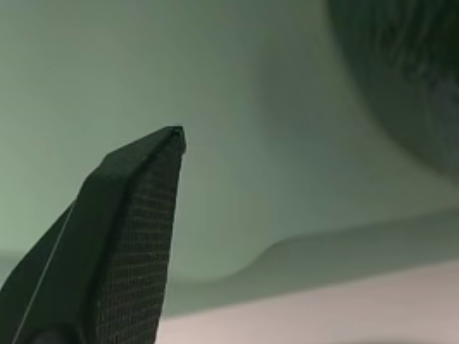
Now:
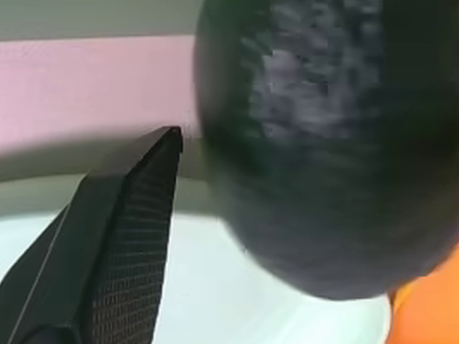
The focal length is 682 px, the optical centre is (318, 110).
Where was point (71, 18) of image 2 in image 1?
[237, 277]
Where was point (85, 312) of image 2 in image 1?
on the gripper
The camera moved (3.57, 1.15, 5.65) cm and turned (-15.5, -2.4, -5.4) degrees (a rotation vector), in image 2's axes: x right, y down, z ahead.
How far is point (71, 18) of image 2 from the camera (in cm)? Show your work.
Same point in image 1: (237, 277)
Lens distortion: small
Corrected for the turn = (237, 277) rotated by (15.5, 2.4, 5.4) degrees = (261, 82)
Shift in x = 261 - 71 = 190 px
Pixels from centre = 261 - 318 = -57 px
Depth = (focal length * move right - pixels from centre * move ahead) / shift = (682 * 3.57 - (-57) * 5.65) / 190 = (2434.74 - (-322.05)) / 190 = 2756.79 / 190 = 14.5 cm
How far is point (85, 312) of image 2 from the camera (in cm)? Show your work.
Same point in image 1: it moves with the camera, so can't triangulate
Depth by eye: about 8.3 cm
